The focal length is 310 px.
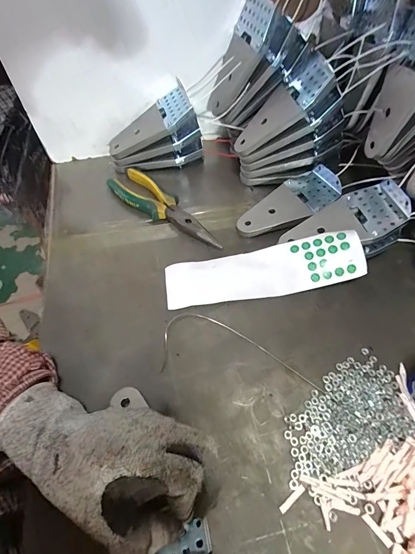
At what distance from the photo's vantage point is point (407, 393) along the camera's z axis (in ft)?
0.950

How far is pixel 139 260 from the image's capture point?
38.0 cm

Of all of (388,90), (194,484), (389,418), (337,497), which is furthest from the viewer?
(388,90)

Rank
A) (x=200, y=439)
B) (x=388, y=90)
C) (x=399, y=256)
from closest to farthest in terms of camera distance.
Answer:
(x=200, y=439) → (x=388, y=90) → (x=399, y=256)

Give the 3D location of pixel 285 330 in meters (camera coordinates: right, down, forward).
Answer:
(0.084, 0.057, 0.330)

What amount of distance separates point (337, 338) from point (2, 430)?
1.010 ft

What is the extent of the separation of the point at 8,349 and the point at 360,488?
0.311 metres

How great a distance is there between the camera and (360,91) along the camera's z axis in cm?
36.2

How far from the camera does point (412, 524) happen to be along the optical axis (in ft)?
0.758

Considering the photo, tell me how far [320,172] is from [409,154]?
0.329ft

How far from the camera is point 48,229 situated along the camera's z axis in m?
0.400

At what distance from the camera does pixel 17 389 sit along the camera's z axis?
242 millimetres

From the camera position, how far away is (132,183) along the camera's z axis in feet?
1.535

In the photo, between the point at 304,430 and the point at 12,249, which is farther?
the point at 12,249

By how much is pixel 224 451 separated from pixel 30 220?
1.551 metres

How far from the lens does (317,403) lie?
28.8 cm

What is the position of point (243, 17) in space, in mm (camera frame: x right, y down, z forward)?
(45, -324, 384)

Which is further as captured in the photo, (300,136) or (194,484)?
(300,136)

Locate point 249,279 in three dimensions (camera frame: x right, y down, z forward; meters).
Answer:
(0.048, 0.002, 0.354)

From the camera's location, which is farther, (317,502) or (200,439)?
(317,502)

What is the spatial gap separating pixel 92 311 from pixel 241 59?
35.7 cm

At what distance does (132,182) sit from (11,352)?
0.299 metres

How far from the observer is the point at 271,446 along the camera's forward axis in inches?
10.68
